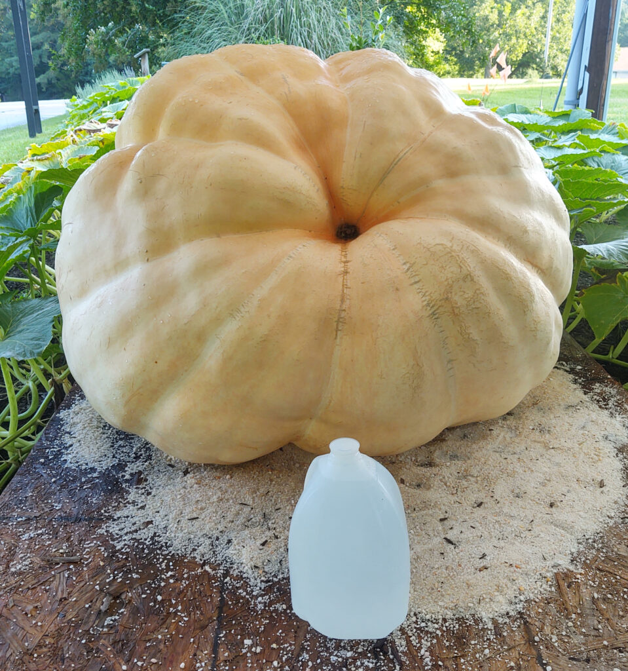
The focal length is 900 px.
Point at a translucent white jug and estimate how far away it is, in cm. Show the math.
Location: (350, 547)
Edges: (344, 438), (353, 637)
Apparent size = √((353 − 344)² + (637 − 438)²) = 199 px
Real size ≈ 27.1 cm
Depth = focal length × real size / apparent size = 900 × 27.1 / 199 = 122.6 cm
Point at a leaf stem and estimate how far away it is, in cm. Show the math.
Location: (572, 291)
Edges: (563, 327), (581, 257)
Apparent size = √((581 − 563)² + (327 − 257)²) = 72 px
Real size ≈ 15.8 cm
Depth = focal length × real size / apparent size = 900 × 15.8 / 72 = 197.5 cm
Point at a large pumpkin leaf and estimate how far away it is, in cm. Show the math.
Location: (566, 154)
Edges: (536, 152), (619, 155)
Apparent size = √((619 − 536)² + (155 − 152)²) = 83 px
Real size ≈ 19.4 cm
Depth = focal length × real size / apparent size = 900 × 19.4 / 83 = 210.4 cm
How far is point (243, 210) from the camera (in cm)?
139.1
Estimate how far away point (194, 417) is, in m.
1.391
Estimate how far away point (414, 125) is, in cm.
146.5
